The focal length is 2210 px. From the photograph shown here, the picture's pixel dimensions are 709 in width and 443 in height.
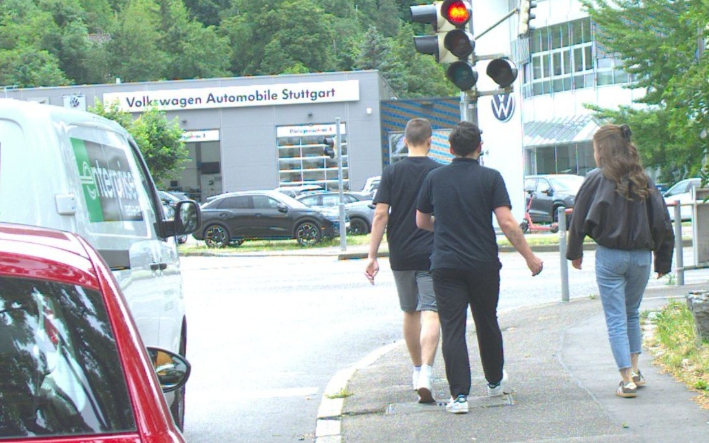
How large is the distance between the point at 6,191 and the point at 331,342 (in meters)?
11.3

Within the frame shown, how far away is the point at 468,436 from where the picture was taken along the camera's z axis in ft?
40.2

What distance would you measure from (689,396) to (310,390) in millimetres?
3864

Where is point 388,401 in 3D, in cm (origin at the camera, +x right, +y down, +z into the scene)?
(21, 115, 1420)

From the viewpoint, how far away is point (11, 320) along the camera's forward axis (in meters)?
5.25

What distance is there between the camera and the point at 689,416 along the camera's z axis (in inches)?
491

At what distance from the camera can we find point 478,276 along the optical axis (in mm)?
13049

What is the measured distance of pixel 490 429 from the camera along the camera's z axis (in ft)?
41.1

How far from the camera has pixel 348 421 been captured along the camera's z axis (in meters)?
13.7

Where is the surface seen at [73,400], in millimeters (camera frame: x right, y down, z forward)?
(-622, 393, 4884)

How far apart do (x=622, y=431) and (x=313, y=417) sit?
3203 mm

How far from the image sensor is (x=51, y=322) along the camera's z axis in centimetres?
463

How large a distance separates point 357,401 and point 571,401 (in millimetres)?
1637

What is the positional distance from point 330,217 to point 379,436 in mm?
47768

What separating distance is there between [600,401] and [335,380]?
13.5ft

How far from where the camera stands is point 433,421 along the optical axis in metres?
13.1

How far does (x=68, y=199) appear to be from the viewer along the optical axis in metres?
9.16

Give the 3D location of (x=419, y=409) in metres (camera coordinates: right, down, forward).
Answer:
(0.40, 1.16, 13.70)
